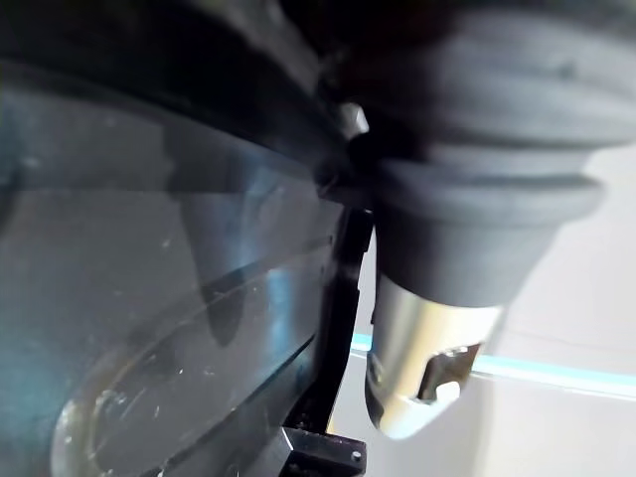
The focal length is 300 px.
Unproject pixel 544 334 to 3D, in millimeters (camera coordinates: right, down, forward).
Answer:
(393, 158, 545)

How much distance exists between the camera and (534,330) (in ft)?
1.793

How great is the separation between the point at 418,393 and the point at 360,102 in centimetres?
8.6

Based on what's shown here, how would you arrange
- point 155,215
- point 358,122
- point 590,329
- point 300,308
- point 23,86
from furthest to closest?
point 590,329, point 300,308, point 358,122, point 155,215, point 23,86

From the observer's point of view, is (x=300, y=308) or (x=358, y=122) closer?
(x=358, y=122)

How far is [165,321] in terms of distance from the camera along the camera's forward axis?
2.63 inches

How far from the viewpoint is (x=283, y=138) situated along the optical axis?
0.254ft

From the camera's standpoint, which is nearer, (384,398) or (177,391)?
(177,391)

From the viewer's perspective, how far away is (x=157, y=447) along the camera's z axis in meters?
0.075

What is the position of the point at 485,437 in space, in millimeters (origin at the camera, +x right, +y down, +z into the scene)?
(308, 370, 583)

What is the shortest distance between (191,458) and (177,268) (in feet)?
0.180

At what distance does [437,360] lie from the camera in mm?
84

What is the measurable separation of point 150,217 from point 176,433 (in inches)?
2.21

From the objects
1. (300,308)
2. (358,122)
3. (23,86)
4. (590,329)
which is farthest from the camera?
(590,329)

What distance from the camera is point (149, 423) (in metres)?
0.124

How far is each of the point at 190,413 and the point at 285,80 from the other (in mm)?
85

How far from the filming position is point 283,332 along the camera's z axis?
0.113 metres

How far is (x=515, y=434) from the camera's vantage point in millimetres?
572

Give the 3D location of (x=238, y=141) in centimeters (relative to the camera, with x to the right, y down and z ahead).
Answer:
(-2.1, -2.5, 7.2)

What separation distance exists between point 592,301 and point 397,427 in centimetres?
59.2

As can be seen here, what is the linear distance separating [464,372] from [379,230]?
0.173 ft

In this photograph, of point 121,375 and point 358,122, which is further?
point 358,122

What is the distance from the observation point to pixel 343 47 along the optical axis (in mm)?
55
